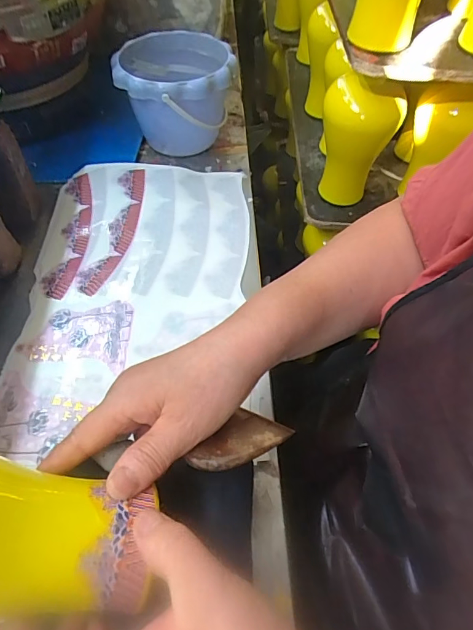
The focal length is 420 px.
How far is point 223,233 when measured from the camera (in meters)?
0.514

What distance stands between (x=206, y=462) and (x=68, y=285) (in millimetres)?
293

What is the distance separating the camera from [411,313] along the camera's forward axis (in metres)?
0.261

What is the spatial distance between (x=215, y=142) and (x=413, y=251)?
1.348 ft

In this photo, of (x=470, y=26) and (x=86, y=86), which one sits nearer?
(x=470, y=26)

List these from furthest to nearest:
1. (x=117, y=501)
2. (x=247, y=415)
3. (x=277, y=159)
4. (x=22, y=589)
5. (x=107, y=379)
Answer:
1. (x=277, y=159)
2. (x=107, y=379)
3. (x=247, y=415)
4. (x=117, y=501)
5. (x=22, y=589)

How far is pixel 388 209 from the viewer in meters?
0.371

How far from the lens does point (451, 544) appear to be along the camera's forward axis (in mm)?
203

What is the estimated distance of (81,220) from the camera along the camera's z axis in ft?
1.709

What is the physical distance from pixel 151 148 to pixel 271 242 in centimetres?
70.5

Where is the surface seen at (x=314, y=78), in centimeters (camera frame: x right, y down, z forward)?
(14.5, -44.3, 79.1)

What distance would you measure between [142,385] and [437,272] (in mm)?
215

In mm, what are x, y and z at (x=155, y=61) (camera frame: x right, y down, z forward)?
(-115, -360, 597)

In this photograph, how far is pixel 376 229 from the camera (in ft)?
1.137

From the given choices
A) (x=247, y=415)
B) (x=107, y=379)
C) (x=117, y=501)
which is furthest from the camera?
(x=107, y=379)

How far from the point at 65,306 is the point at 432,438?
0.365 m

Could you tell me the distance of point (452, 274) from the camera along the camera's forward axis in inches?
9.35

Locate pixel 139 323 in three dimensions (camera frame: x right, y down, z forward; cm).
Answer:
(-9.9, 0.8, 42.9)

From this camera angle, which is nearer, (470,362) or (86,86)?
(470,362)

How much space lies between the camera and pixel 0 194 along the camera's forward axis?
45.1cm

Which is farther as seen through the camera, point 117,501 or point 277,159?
point 277,159

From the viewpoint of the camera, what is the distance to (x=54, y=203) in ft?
1.781

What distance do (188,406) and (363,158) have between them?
1.584ft
